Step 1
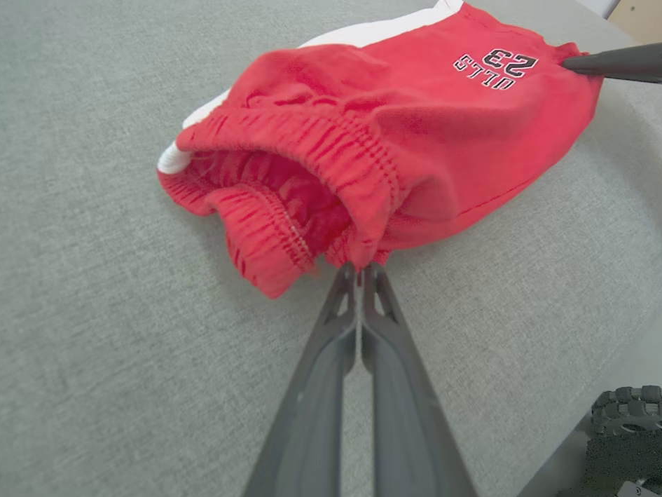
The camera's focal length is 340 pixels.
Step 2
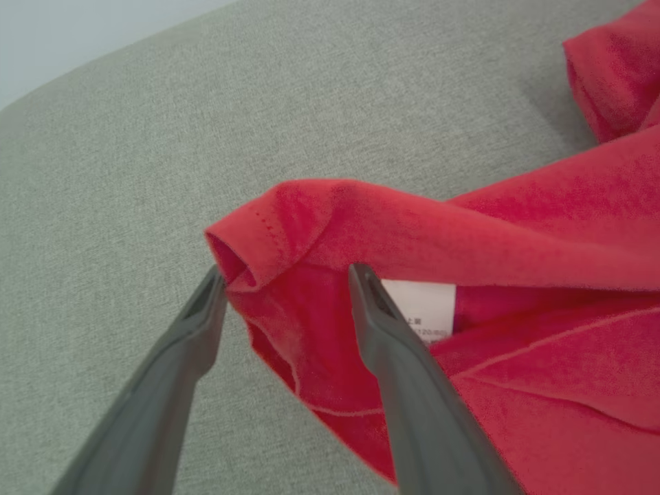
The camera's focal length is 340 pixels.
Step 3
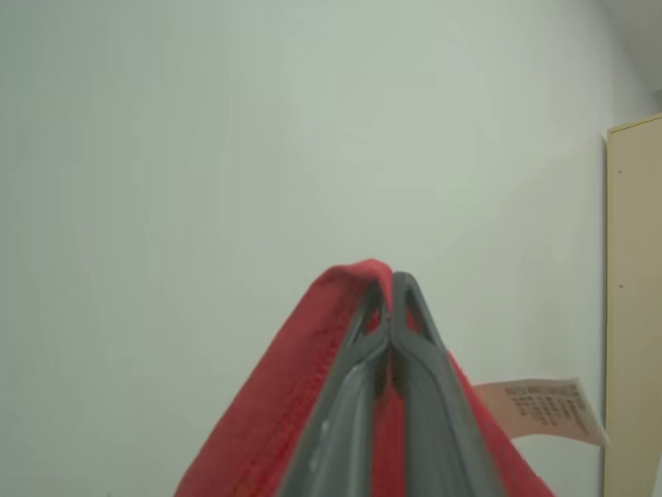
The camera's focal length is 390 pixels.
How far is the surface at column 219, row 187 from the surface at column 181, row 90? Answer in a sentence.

The distance from the surface at column 219, row 187 to the surface at column 181, row 90 is 0.115m.

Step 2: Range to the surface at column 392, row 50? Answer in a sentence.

The surface at column 392, row 50 is at a depth of 0.193m.

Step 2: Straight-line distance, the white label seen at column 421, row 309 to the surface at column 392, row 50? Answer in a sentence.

Going straight from the white label seen at column 421, row 309 to the surface at column 392, row 50 covers 0.152m.

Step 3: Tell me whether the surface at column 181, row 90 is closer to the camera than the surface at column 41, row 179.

No

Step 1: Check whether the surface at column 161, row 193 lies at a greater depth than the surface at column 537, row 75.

No

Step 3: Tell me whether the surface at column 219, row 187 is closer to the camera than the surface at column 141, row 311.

No

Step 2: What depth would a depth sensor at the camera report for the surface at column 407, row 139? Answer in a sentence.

The camera sees the surface at column 407, row 139 at a depth of 0.170m.

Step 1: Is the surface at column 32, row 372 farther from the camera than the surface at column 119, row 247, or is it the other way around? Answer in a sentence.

Between the surface at column 32, row 372 and the surface at column 119, row 247, the one lying at greater depth is the surface at column 119, row 247.

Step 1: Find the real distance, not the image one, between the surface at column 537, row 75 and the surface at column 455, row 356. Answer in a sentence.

A straight line from the surface at column 537, row 75 to the surface at column 455, row 356 would be 0.208m long.

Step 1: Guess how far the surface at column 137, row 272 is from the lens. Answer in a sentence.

The camera sees the surface at column 137, row 272 at a depth of 0.135m.

